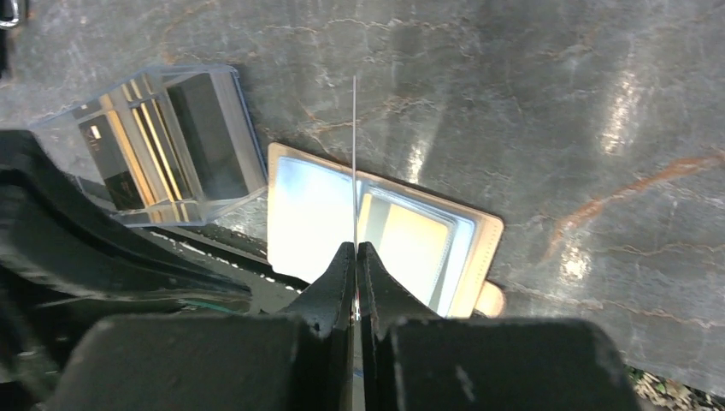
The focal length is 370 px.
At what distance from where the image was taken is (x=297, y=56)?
225mm

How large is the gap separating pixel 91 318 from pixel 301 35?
178 millimetres

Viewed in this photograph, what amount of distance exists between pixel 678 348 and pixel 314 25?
0.26 metres

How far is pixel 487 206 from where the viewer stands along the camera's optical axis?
201 millimetres

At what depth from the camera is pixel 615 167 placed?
166mm

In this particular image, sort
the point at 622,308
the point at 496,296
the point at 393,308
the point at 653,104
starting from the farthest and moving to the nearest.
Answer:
the point at 496,296, the point at 622,308, the point at 653,104, the point at 393,308

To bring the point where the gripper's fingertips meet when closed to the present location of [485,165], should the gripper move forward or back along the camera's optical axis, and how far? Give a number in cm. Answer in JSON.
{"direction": "forward", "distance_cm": 4.4}

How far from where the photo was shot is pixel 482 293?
218 mm

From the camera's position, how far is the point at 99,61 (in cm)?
32.3

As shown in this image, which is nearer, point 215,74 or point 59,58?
point 215,74

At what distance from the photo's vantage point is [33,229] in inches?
3.94

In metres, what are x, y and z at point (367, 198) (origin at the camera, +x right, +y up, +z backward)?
(0.004, 0.006, -0.232)

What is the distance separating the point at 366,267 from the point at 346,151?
13.3 cm

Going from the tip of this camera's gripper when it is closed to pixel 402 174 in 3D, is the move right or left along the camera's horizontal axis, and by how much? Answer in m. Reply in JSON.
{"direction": "right", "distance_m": 0.026}

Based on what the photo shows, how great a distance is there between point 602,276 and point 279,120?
0.21 meters

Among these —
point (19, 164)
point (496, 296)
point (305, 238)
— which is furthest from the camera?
point (305, 238)

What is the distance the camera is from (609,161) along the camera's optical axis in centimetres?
16.6

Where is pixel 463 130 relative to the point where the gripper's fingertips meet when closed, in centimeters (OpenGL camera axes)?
(5.5, 5.7, -4.3)

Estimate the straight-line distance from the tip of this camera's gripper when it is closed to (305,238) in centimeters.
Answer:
12.0

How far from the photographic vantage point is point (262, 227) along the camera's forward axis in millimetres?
297

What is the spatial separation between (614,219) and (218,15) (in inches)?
10.29

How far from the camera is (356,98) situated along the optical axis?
0.22 meters

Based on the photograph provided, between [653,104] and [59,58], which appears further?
[59,58]

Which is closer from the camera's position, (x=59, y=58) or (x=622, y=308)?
(x=622, y=308)

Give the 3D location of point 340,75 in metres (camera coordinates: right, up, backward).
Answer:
(-0.012, 0.077, -0.215)

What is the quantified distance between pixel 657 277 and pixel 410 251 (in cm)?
12.3

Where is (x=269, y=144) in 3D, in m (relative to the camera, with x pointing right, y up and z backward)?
(-0.063, 0.043, -0.255)
